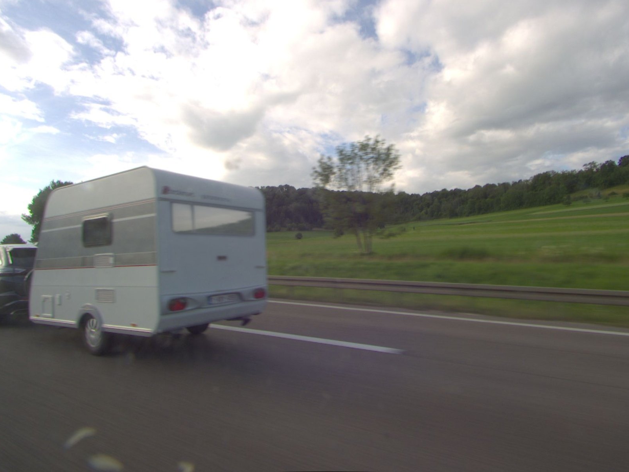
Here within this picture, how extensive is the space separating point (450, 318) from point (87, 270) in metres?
7.49

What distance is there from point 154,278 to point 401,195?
25.9 metres

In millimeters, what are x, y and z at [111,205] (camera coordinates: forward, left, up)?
(5396, 2783, 398)

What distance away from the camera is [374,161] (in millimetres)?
29392

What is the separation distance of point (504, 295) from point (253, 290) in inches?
280

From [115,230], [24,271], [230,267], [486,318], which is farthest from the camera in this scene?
[486,318]

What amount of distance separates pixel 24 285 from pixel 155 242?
168 inches

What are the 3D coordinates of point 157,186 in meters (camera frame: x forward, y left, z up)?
(4.85, 1.94, 0.59)

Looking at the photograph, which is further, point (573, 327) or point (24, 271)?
point (573, 327)

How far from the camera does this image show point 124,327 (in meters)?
5.11

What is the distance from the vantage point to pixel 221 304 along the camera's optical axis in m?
4.21

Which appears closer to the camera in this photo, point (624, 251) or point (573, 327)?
point (573, 327)

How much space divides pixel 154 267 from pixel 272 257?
146cm

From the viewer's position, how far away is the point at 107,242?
17.9 ft

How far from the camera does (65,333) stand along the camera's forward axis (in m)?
7.19

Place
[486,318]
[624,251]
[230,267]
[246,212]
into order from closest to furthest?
[230,267] < [246,212] < [486,318] < [624,251]

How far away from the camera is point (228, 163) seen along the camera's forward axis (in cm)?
459

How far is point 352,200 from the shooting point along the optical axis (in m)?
31.8

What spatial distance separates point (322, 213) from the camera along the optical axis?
112ft

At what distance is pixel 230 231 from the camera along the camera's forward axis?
4.40 m

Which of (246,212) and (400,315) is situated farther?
(400,315)

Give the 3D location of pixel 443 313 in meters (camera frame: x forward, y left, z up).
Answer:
(9.96, -3.37, -1.94)

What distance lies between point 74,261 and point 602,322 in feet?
34.9
